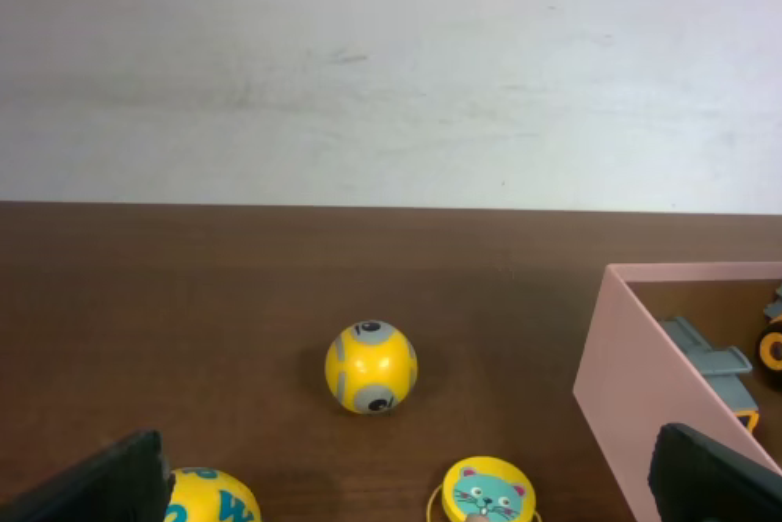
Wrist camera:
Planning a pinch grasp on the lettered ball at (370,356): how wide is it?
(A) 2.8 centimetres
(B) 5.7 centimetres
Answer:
(B) 5.7 centimetres
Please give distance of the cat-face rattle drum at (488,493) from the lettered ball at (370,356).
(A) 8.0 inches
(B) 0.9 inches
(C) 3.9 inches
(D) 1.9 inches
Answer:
(C) 3.9 inches
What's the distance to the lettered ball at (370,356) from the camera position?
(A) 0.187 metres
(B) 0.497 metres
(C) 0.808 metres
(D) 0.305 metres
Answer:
(D) 0.305 metres
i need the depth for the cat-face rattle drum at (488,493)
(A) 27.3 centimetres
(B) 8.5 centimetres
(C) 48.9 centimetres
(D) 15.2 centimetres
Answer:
(A) 27.3 centimetres
